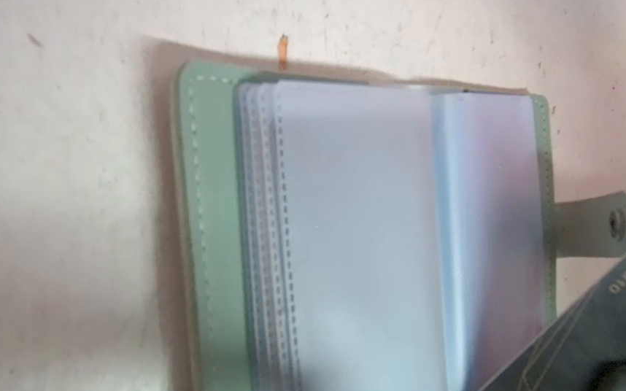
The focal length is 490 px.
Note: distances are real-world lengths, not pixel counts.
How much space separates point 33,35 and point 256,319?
2.46 inches

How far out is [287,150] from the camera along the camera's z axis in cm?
10.1

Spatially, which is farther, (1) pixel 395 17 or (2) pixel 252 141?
(1) pixel 395 17

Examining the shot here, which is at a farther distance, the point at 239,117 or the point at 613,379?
the point at 613,379

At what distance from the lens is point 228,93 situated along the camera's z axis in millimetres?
98

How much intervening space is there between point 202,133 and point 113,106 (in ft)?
0.055

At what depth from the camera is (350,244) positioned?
0.370 ft

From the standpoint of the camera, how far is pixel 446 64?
0.525ft

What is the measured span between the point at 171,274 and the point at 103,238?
0.050 ft

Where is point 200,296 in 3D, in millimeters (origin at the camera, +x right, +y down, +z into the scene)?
(-21, 18, 92)

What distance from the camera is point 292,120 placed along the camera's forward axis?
10.1 centimetres

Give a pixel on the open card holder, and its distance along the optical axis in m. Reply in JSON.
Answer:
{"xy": [360, 308], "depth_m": 0.115}

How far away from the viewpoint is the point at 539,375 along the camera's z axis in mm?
143

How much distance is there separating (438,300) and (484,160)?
4.6cm

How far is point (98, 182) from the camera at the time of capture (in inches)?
3.44

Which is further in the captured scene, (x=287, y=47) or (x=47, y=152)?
(x=287, y=47)

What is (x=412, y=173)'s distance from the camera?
5.06 inches

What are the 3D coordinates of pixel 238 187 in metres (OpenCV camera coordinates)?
(-0.015, -0.002, 0.098)
